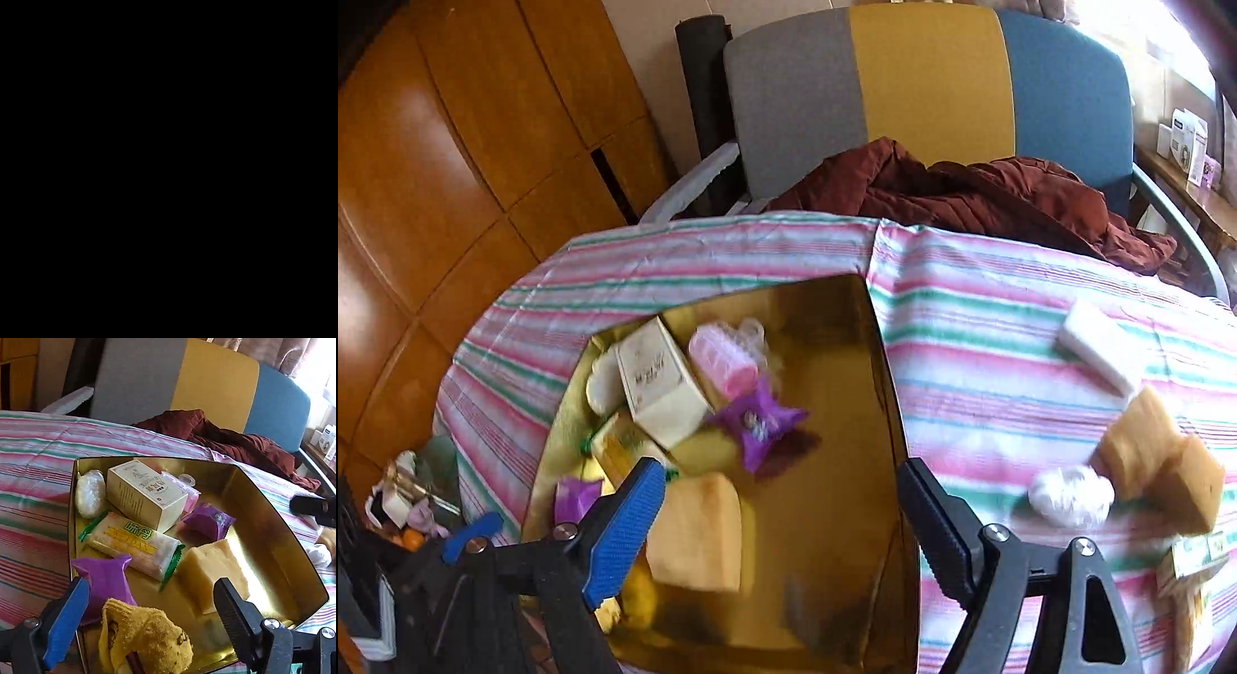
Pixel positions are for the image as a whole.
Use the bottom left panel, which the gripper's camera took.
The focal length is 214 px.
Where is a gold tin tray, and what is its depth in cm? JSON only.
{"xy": [283, 522], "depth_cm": 26.1}
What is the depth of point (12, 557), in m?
0.206
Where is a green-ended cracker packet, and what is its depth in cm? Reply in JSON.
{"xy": [131, 545], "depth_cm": 22.4}
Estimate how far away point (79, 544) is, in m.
0.234
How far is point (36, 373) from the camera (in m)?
0.973
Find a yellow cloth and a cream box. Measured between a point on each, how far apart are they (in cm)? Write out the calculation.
Yellow cloth: pixel (148, 640), depth ≈ 12.8 cm
Cream box: pixel (147, 495), depth ≈ 24.2 cm
Difference in the image plane ≈ 11.0 cm
Depth difference = 24.2 − 12.8 = 11.4 cm
Total distance = √(difference in the image plane² + depth difference²) = √(11.0² + 11.4²) = 15.8 cm
